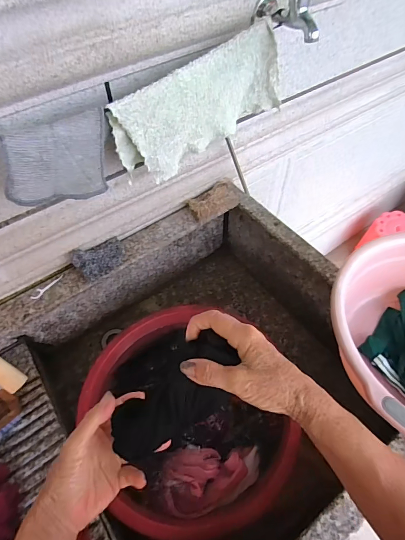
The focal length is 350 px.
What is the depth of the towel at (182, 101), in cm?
53.3
